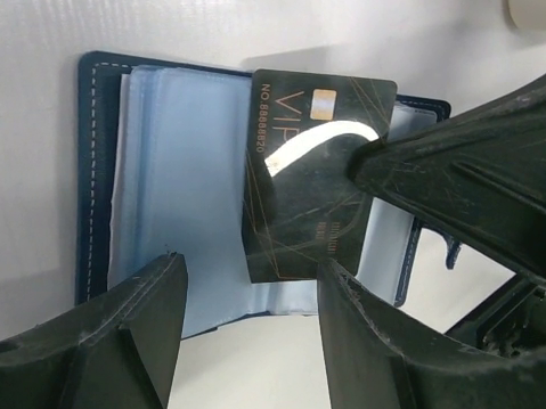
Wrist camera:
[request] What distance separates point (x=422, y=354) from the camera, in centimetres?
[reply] I'd estimate 6.9 cm.
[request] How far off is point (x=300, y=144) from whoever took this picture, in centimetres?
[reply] It's about 16.8 cm away.
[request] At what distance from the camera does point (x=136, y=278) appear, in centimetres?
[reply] It's 11.6 cm away.
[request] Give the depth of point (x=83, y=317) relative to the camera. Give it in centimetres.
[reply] 8.9 cm or so.
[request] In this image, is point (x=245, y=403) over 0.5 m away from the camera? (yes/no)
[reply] no
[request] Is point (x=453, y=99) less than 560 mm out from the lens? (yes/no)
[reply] yes
